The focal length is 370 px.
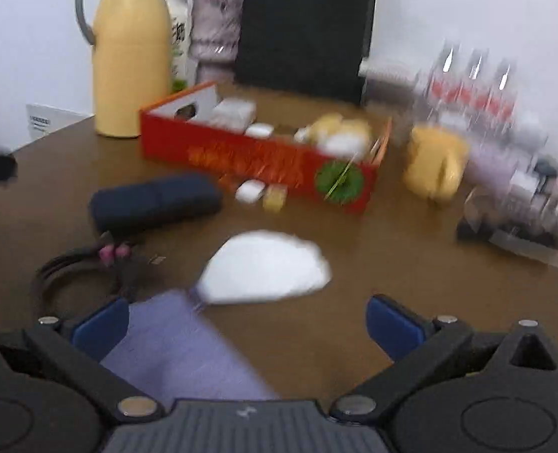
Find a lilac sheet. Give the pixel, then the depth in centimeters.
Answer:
[180,351], 25.1 centimeters

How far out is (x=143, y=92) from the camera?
533mm

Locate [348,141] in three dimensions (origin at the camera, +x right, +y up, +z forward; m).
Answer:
(0.102, 0.122, 0.525)

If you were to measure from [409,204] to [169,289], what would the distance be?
1.103ft

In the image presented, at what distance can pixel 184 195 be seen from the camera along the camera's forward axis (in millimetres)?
384

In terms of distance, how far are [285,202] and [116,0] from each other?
398 millimetres

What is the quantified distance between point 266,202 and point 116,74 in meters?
0.32

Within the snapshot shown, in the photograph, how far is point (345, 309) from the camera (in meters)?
0.31

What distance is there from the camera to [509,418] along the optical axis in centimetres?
4.8

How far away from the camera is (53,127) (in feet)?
3.80

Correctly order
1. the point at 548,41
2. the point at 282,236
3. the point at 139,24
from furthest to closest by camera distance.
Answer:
1. the point at 548,41
2. the point at 139,24
3. the point at 282,236

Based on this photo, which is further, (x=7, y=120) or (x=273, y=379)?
(x=7, y=120)

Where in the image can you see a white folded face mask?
(264, 267)

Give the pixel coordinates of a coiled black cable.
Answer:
(82, 267)

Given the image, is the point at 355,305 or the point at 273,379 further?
the point at 355,305

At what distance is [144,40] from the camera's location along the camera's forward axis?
0.49 metres

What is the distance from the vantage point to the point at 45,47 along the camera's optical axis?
100.8 cm

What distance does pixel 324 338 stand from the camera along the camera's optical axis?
0.936 ft

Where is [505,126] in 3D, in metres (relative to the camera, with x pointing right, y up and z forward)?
(0.451, 0.189, 0.619)

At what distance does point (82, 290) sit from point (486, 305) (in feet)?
1.25
